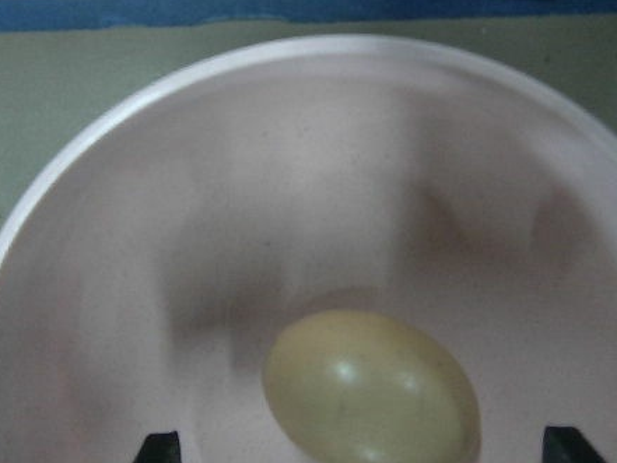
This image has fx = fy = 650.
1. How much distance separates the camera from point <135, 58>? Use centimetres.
Close to 18.3 cm.
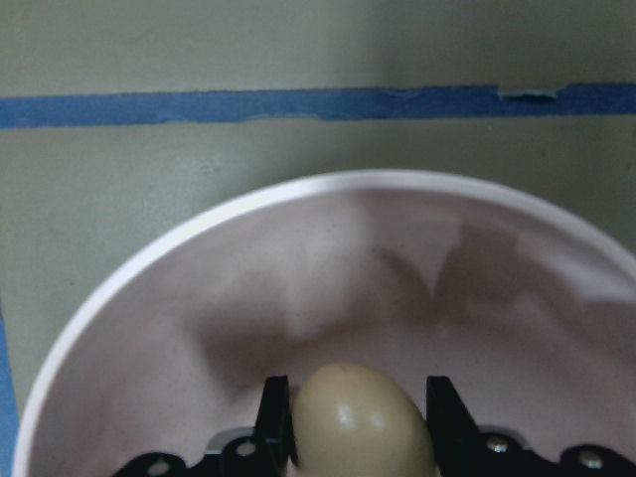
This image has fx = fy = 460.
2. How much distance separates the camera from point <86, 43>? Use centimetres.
Close to 14.4 cm.
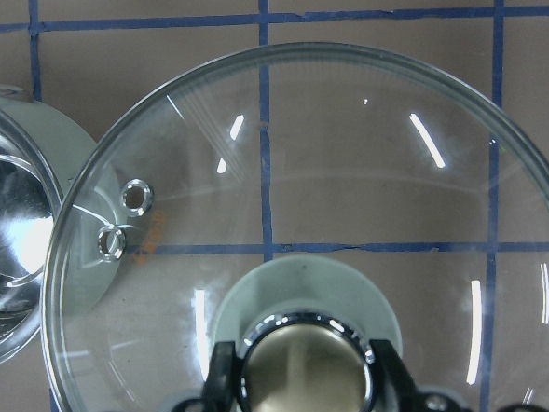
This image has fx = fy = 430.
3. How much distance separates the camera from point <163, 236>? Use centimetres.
Close to 41.1 cm.
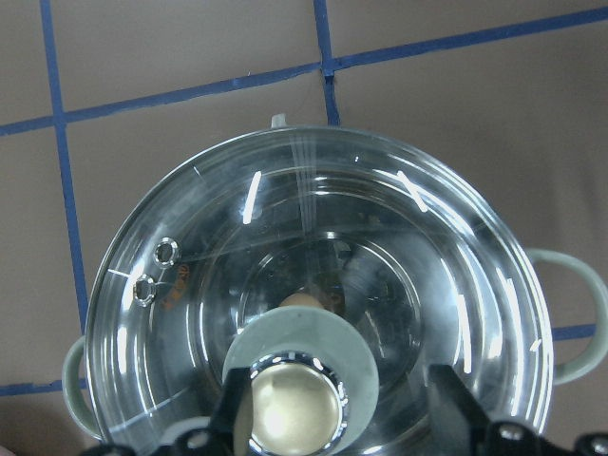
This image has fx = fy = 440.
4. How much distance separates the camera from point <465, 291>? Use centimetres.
Close to 23.5 cm.
